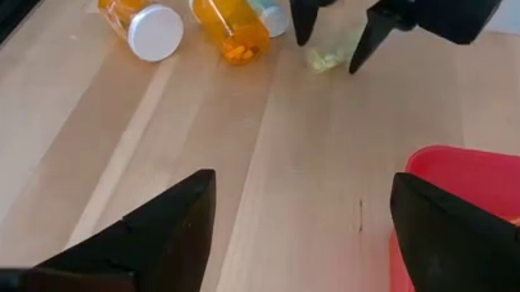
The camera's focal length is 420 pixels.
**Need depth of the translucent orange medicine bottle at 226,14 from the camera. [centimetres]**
Approx. 33.0 centimetres

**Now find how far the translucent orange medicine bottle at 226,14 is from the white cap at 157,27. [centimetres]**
Approx. 5.5 centimetres

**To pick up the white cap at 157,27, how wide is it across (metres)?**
Approx. 0.044 metres

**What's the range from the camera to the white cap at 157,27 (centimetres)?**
Approx. 32.5 centimetres

